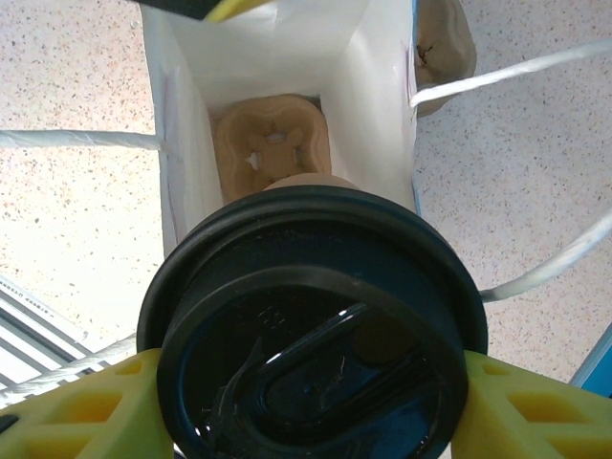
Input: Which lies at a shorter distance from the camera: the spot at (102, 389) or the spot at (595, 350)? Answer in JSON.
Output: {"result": "spot at (102, 389)"}
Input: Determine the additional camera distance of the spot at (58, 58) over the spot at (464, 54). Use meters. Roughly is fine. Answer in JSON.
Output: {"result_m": 0.05}
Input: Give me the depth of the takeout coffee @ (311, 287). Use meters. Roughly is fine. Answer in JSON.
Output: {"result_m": 0.07}
